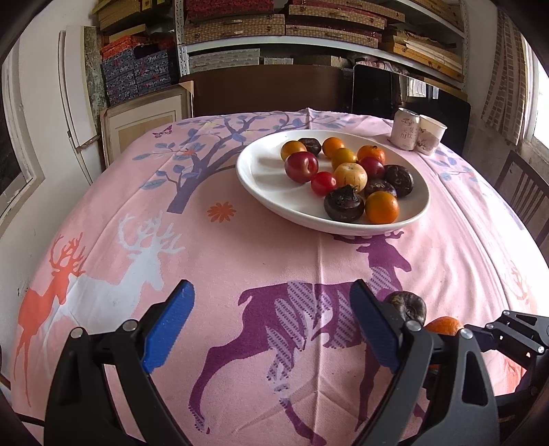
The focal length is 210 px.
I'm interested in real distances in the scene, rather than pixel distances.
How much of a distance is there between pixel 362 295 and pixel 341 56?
1401 millimetres

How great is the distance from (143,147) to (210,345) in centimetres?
45.9

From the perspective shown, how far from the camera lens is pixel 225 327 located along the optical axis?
14.3cm

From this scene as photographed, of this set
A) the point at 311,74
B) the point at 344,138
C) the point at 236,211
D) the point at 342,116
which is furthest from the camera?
the point at 311,74

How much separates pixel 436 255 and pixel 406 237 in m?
0.046

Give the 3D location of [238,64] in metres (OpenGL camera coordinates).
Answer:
(-0.176, 0.881, -0.893)

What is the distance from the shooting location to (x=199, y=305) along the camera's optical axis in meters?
0.155

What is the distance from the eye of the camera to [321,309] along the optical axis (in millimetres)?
152

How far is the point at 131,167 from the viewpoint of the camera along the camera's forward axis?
32.8 centimetres

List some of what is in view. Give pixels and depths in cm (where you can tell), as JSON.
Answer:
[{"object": "dark water chestnut", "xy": [407, 304]}, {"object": "drink can", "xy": [407, 129], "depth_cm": 35.5}, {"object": "paper cup", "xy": [431, 136], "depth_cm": 34.1}, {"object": "white plate", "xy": [261, 178], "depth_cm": 26.4}, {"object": "wooden chair", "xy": [525, 192]}, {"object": "orange", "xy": [444, 326]}]

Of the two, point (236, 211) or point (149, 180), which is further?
point (149, 180)

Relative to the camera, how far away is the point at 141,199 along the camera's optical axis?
255mm

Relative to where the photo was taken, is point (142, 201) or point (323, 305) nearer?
point (323, 305)

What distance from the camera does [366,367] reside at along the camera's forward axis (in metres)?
0.115

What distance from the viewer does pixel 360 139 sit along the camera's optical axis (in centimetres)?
32.9

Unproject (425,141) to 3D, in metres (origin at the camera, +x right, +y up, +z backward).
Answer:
(0.353, 0.194, -0.358)

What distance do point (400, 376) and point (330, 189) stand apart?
20.1 cm

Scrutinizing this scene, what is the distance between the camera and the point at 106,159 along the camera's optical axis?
0.984 m
